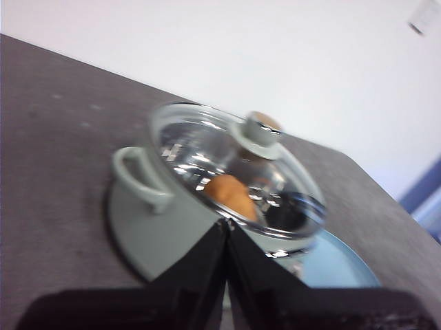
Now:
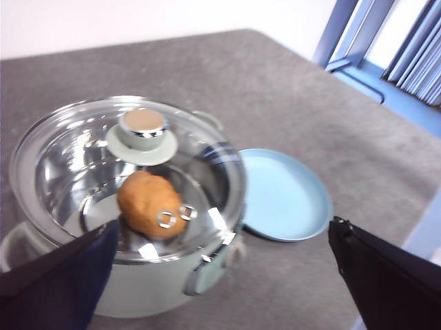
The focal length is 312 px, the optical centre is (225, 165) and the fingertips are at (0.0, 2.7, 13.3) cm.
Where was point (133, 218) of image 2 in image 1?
[214, 198]
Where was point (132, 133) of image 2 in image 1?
[256, 123]
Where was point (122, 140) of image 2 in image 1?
[243, 128]
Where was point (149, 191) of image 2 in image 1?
[234, 189]
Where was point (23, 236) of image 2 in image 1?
[134, 158]
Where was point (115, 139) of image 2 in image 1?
[237, 127]
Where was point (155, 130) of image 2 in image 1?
[275, 129]
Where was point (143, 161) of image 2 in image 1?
[253, 149]
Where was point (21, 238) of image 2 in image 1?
[131, 158]
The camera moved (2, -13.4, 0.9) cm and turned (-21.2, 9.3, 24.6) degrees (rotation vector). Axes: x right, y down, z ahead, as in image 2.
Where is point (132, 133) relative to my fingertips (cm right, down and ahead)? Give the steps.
Match in image 1: (256, 123)
Lens distortion: small
Without the rotation = (256, 123) rotated by (21.2, -9.3, -24.6) degrees = (157, -3)
Disparity in y = -3 - 133 = -136 px
Pixels from centre = -3 - 165 = -168 px
Depth = (focal length · move down - pixels from centre · move ahead) / disparity = (312 · (-13.4) - (-168) · 0.9) / (-136) = (-4180.8 - (-151.2)) / (-136) = -4029.6 / (-136) = 29.6 cm
Right of the camera = (x - centre x) · depth / focal length = (132 - 225) · 29.6 / 312 = -8.8 cm
Down from the camera = (y - centre y) · depth / focal length = (133 - 165) · 29.6 / 312 = -3.0 cm
From the fingertips = (right, down, depth) - fingertips = (-8.8, -3.0, 29.6) - (0.0, 2.7, 13.3) = (-8.8, -5.7, 16.3) cm
Between the fingers? no
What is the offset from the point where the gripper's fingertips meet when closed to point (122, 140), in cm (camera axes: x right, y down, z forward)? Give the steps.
Match in image 1: (243, 128)
Lens distortion: small
Without the rotation = (243, 128) rotated by (21.2, -9.3, -24.6) degrees = (146, 9)
Disparity in y = 9 - 140 = -131 px
Pixels from centre = 9 - 165 = -156 px
Depth = (focal length · move down - pixels from centre · move ahead) / disparity = (312 · (-13.4) - (-156) · 0.9) / (-131) = (-4180.8 - (-140.4)) / (-131) = -4040.4 / (-131) = 30.8 cm
Right of the camera = (x - centre x) · depth / focal length = (122 - 225) · 30.8 / 312 = -10.2 cm
Down from the camera = (y - centre y) · depth / focal length = (140 - 165) · 30.8 / 312 = -2.5 cm
From the fingertips = (right, down, depth) - fingertips = (-10.2, -2.5, 30.8) - (0.0, 2.7, 13.3) = (-10.2, -5.2, 17.5) cm
Between the fingers? no
